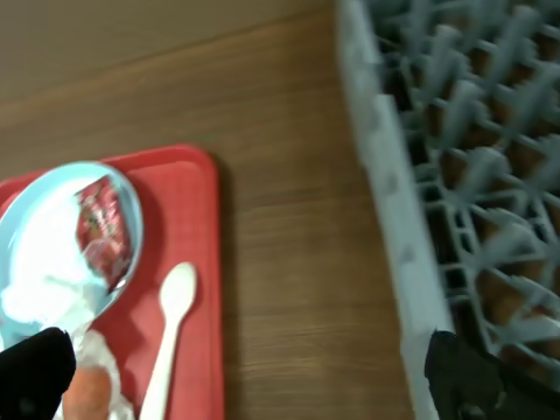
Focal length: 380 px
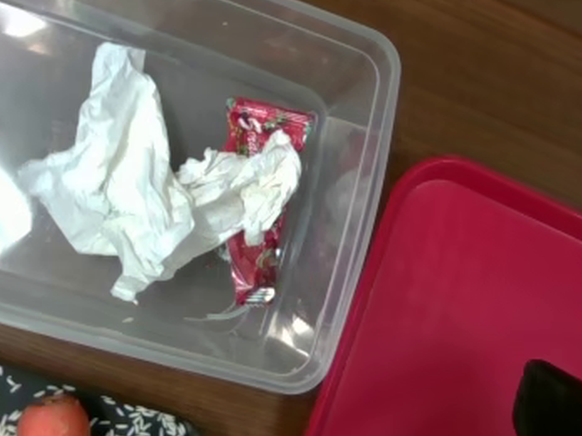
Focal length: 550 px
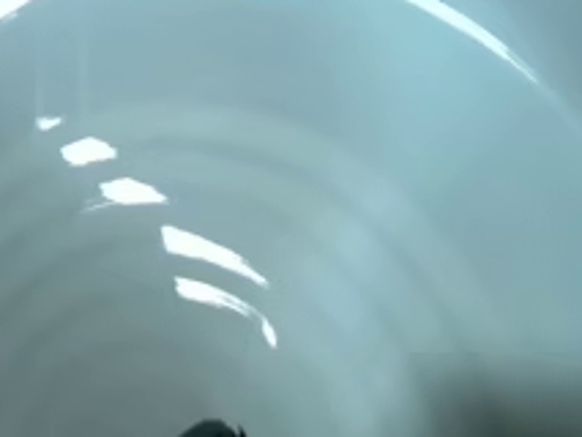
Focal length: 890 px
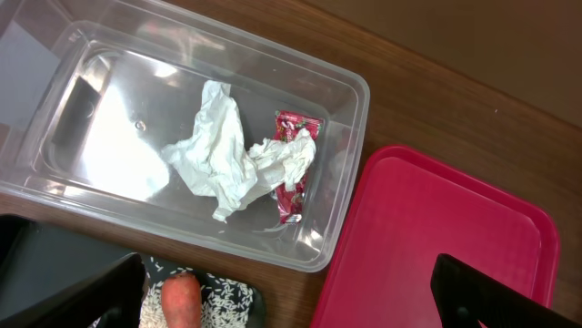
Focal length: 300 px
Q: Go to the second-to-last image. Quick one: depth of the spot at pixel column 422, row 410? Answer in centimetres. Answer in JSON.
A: {"estimate_cm": 11.5}
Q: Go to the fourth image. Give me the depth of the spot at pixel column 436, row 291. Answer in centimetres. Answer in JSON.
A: {"estimate_cm": 9.3}
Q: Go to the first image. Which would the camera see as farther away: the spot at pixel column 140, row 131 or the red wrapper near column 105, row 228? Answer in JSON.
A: {"estimate": "spot at pixel column 140, row 131"}
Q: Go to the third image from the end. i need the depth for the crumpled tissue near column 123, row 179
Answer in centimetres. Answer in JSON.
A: {"estimate_cm": 30.8}
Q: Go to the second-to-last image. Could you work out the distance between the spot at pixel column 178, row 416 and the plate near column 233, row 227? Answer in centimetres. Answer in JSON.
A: {"estimate_cm": 2.8}
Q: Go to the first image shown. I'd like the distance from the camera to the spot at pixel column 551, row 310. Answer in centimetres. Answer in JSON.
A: {"estimate_cm": 28.1}
